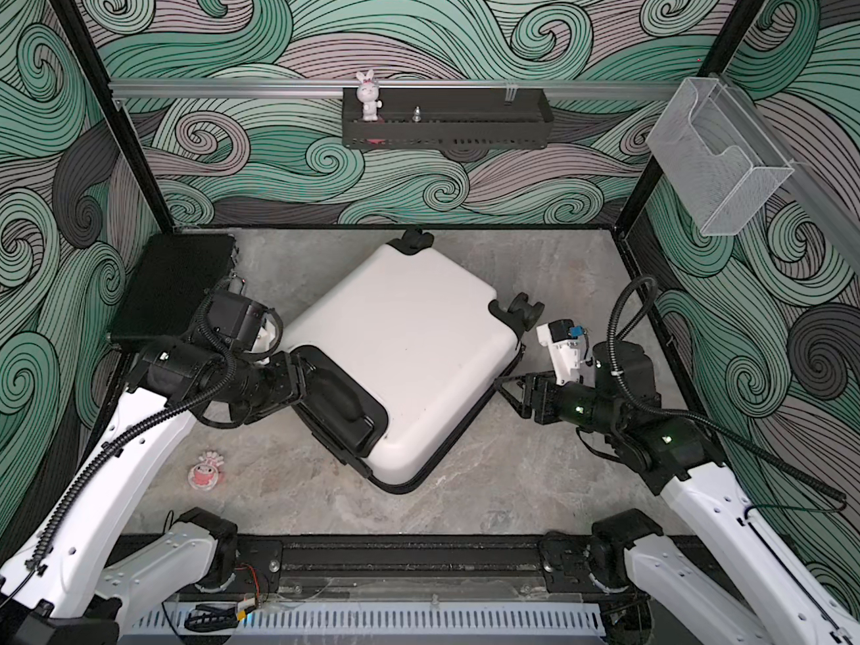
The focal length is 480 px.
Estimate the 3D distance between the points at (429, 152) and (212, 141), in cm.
50.7
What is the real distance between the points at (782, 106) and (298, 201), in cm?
97.9
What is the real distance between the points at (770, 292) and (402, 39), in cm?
79.5
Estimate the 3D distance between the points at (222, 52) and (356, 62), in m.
0.26
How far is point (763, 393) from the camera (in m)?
0.84
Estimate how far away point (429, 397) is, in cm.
71.3
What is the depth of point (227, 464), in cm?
85.0
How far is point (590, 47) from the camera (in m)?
0.92
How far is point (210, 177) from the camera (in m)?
1.17
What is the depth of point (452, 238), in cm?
121.8
